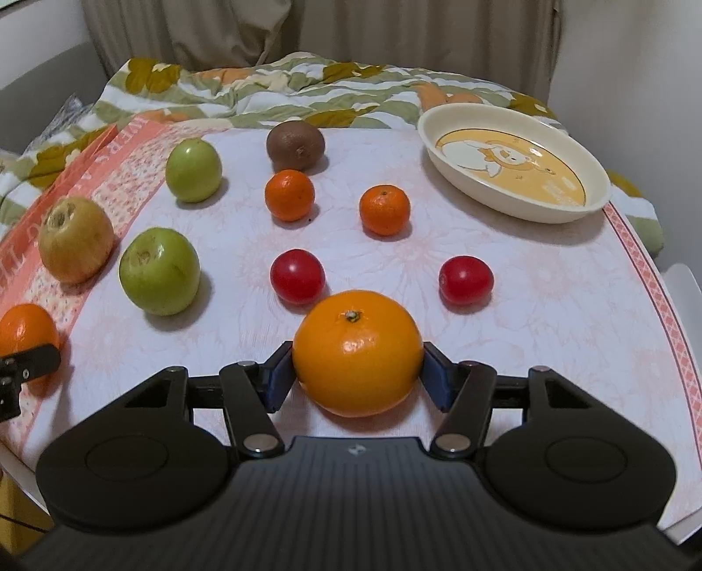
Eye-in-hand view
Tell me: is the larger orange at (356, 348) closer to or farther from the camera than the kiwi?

closer

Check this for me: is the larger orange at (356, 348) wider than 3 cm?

yes

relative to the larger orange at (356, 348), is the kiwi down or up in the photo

up

